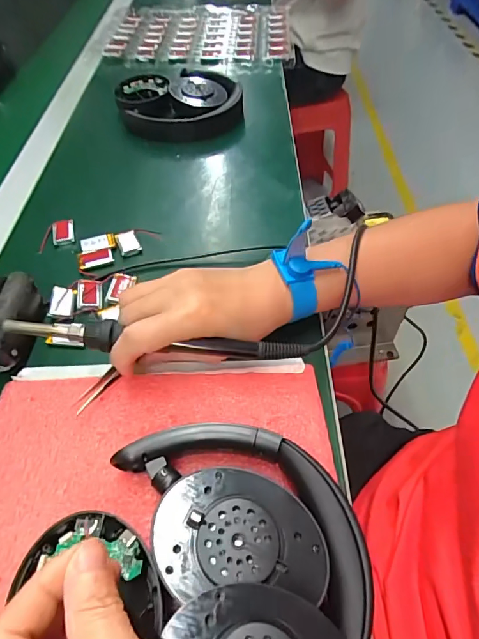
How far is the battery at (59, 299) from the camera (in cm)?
35.2
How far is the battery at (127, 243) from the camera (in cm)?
40.1
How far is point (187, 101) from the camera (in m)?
0.56
